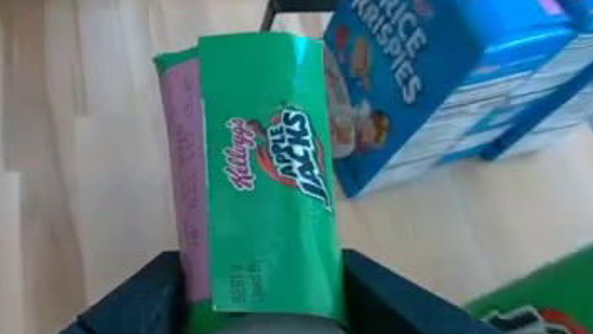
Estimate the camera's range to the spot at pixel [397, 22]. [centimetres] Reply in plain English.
The spot at pixel [397, 22] has a depth from the camera of 22.7 centimetres.
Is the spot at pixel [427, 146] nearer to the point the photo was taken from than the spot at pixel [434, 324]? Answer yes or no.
no
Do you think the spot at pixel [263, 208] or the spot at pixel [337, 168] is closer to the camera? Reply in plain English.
In the depth comparison of the spot at pixel [263, 208] and the spot at pixel [337, 168], the closer one is the spot at pixel [263, 208].
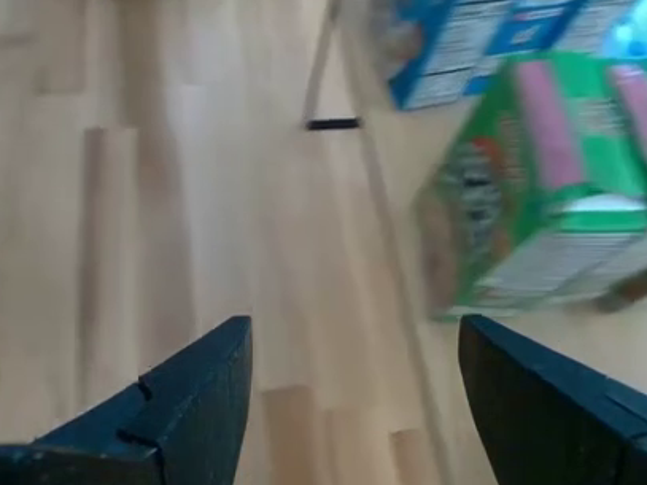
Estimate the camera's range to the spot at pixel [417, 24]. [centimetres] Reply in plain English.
The spot at pixel [417, 24] has a depth from the camera of 28.9 centimetres.
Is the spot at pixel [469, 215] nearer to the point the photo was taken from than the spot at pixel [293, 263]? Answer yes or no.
yes
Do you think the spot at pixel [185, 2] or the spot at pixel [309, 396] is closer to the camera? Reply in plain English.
In the depth comparison of the spot at pixel [185, 2] and the spot at pixel [309, 396], the closer one is the spot at pixel [309, 396].
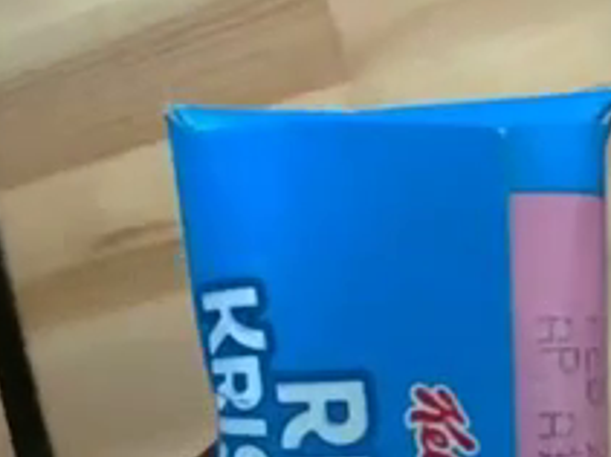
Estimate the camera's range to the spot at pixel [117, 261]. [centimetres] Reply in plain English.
The spot at pixel [117, 261] has a depth from the camera of 27.4 centimetres.
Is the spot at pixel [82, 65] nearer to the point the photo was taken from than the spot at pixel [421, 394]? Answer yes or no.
no
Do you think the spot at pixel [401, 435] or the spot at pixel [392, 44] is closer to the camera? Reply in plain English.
In the depth comparison of the spot at pixel [401, 435] and the spot at pixel [392, 44], the closer one is the spot at pixel [401, 435].
